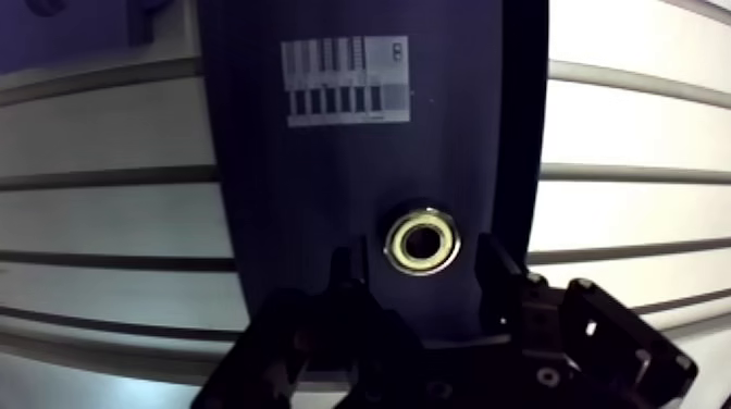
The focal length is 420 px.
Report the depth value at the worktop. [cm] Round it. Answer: 17 cm.
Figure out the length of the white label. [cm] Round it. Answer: 5 cm.
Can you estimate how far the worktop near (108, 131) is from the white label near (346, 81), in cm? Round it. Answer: 12 cm.
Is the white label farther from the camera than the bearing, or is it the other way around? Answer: The bearing.
